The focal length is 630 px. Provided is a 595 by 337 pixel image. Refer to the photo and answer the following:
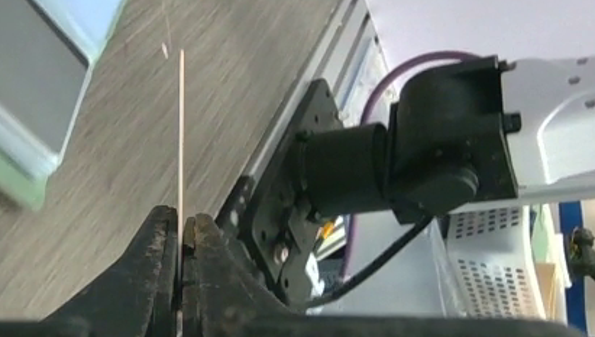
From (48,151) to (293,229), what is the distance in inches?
8.41

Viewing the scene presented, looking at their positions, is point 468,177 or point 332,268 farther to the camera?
point 332,268

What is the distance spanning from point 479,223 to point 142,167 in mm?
623

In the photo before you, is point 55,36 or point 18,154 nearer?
point 18,154

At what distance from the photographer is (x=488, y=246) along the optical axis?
820mm

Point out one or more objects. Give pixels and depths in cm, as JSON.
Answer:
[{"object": "credit card", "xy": [180, 125], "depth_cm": 33.7}]

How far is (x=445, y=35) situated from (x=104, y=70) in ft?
1.655

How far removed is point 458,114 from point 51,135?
0.819 ft

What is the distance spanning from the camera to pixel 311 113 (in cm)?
49.7

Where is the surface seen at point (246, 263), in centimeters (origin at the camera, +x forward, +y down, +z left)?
(38.4, 5.8, 3.2)

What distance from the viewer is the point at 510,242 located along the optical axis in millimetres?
802

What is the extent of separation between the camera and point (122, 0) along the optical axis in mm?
297

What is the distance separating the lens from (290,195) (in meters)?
0.435

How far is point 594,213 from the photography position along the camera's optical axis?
1.575 meters

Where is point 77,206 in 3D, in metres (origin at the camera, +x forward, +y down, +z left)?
(0.260, 0.016, 0.095)

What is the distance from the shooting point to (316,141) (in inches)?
17.68

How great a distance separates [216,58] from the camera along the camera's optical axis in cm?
39.0
